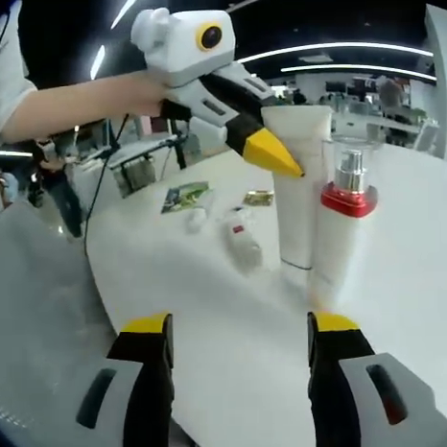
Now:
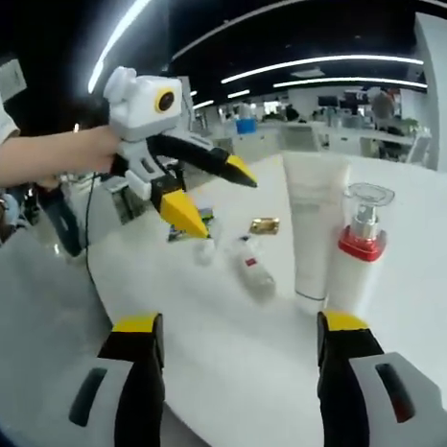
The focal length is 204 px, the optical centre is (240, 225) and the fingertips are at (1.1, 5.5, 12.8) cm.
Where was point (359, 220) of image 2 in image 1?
[343, 170]
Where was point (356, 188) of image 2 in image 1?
[340, 136]
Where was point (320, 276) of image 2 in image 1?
[306, 242]
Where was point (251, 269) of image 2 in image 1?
[238, 236]
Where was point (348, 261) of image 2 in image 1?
[333, 218]
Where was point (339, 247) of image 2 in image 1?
[322, 202]
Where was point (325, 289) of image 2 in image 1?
[312, 256]
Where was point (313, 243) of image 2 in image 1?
[296, 203]
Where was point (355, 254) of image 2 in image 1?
[340, 209]
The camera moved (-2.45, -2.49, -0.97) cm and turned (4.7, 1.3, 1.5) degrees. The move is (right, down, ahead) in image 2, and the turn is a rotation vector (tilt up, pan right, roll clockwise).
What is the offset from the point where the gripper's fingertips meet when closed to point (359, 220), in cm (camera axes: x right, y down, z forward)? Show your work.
Same point in image 1: (343, 170)
Lens distortion: too large to triangulate
Depth by eye ~ 13.6 cm
Right of the camera ~ 9.1 cm
Down from the camera ~ -0.4 cm
Offset = (right, down, depth) - fingertips = (9.1, -0.4, 13.6) - (1.1, 5.5, 12.8) = (8.0, -5.9, 0.8) cm
If I closed now, would that point be between the fingertips? no
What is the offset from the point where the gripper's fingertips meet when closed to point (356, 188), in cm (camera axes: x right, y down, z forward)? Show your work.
Same point in image 1: (340, 136)
Lens distortion: too large to triangulate
Depth by eye ~ 14.1 cm
Right of the camera ~ 9.2 cm
Down from the camera ~ -3.0 cm
Offset = (right, down, depth) - fingertips = (9.2, -3.0, 14.1) - (1.1, 5.5, 12.8) = (8.1, -8.5, 1.3) cm
If I closed now, would that point be between the fingertips? no
